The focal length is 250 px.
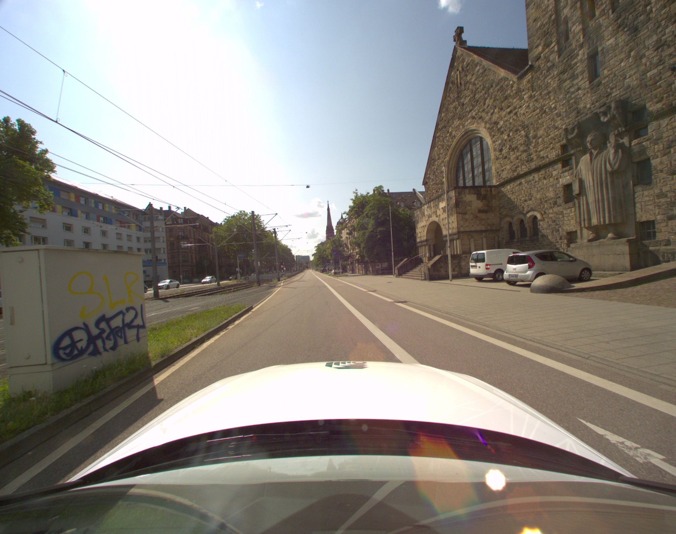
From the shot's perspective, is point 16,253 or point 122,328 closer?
point 16,253

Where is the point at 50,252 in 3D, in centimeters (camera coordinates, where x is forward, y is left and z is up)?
(309, 357, 16)

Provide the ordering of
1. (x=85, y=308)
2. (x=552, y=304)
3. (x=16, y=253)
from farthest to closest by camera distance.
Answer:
1. (x=552, y=304)
2. (x=85, y=308)
3. (x=16, y=253)

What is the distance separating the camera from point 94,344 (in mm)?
3567

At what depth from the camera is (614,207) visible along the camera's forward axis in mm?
12059

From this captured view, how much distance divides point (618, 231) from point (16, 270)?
19.6 m

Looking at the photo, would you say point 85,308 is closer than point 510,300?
Yes

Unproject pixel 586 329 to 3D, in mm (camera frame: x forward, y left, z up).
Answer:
(5116, -4936, -1269)

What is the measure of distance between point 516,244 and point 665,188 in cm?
797

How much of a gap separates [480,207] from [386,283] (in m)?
9.16

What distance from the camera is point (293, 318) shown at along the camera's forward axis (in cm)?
790

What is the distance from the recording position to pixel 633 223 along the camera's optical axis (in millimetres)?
11699

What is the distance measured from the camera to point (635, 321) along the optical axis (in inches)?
210

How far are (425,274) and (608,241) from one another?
9844mm

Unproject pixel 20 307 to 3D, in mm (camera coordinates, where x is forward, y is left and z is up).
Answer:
(3047, 3878, -495)

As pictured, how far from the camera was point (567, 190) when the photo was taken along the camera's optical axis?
14639mm

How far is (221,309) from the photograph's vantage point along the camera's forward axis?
31.0ft

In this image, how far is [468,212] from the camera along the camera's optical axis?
19256mm

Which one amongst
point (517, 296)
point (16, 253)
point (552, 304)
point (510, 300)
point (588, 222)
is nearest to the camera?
point (16, 253)

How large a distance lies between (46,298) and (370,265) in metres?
32.2

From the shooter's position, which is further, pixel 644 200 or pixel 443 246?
pixel 443 246

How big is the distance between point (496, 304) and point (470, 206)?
13.3 m

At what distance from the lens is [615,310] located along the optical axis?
6.29 metres
